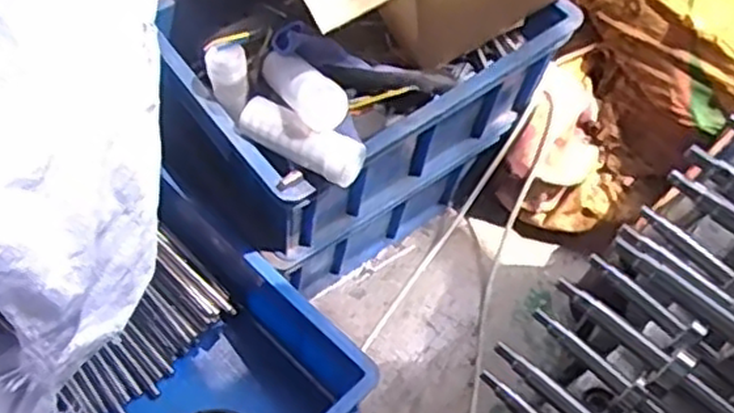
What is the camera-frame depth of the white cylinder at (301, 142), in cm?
71.0
